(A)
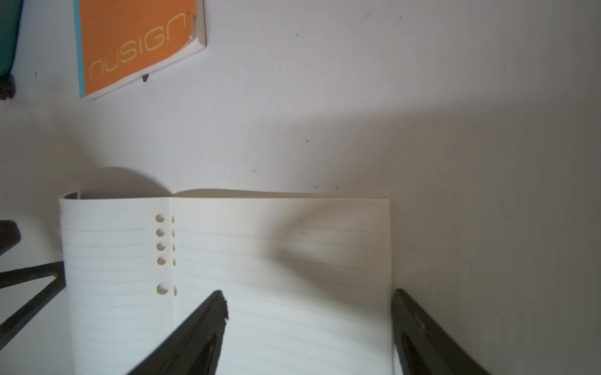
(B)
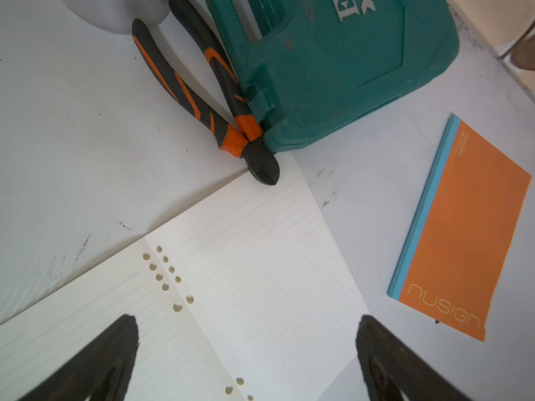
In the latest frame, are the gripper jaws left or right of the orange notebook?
left
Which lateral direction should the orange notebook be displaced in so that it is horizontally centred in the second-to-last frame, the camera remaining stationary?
right
